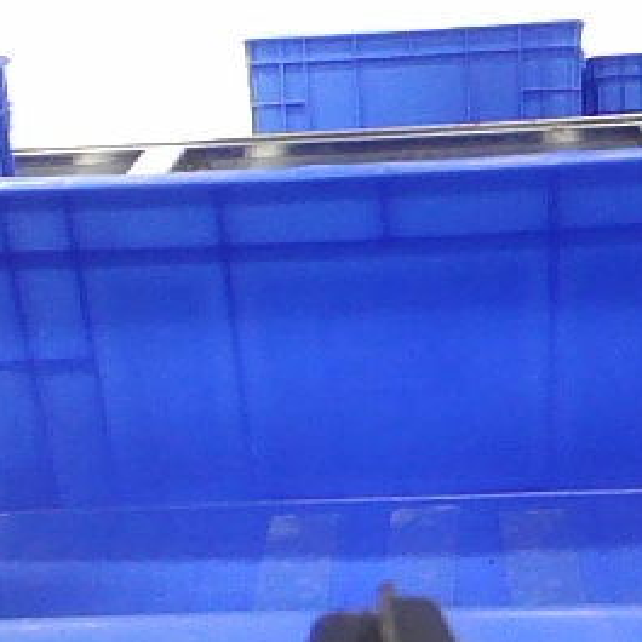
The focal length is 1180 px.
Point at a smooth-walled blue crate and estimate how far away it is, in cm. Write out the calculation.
Position in the image: (478, 71)
Edge pixels: (249, 88), (583, 68)
Apparent size = √((583 - 249)² + (88 - 68)²) = 335 px
Real size ≈ 39.7 cm
Distance = focal length × real size / apparent size = 1180 × 39.7 / 335 = 139.8 cm
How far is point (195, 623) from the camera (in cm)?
21.0
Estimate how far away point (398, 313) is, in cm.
50.3
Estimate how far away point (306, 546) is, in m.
0.511
